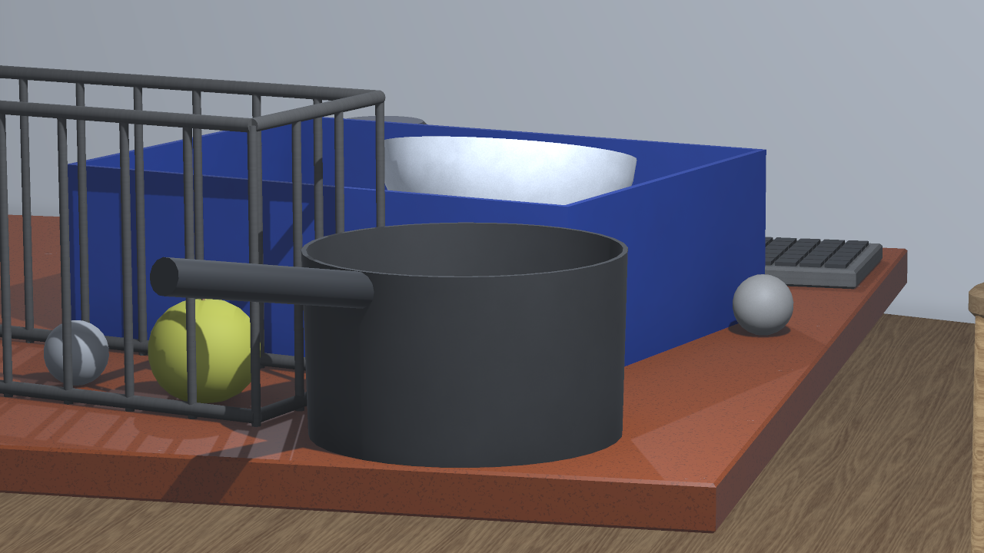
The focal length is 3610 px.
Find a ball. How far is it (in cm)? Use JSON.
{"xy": [762, 304], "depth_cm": 251.2}
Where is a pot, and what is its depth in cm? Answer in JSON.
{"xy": [447, 339], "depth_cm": 212.0}
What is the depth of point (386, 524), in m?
4.695
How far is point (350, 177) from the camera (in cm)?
276.8
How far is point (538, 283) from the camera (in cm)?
212.4
